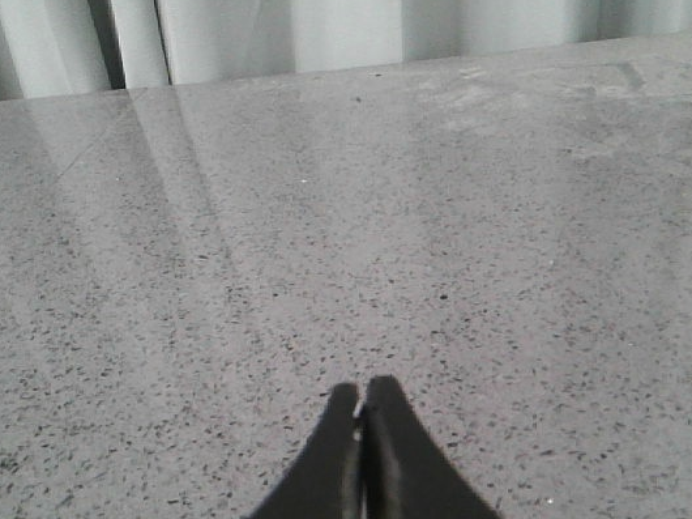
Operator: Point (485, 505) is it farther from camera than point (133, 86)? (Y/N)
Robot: N
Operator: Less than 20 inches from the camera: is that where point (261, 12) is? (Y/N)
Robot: N
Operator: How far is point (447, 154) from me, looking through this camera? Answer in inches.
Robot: 16.1 inches
